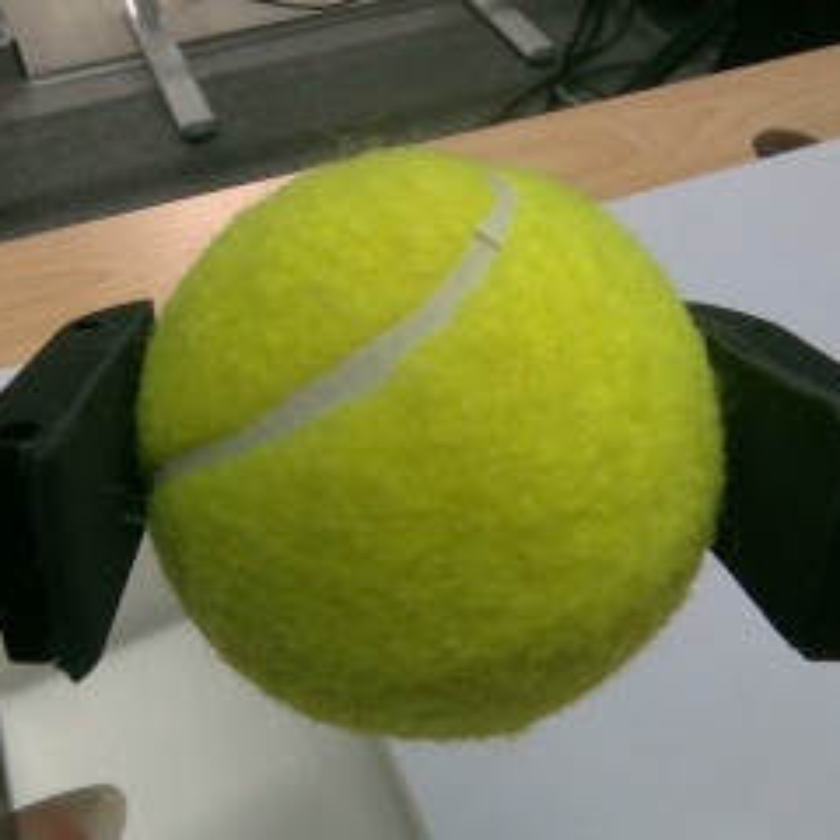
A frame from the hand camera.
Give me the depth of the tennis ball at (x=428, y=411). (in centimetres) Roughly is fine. The depth is 7 centimetres.
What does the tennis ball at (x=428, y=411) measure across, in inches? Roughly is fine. That'd be about 3 inches.
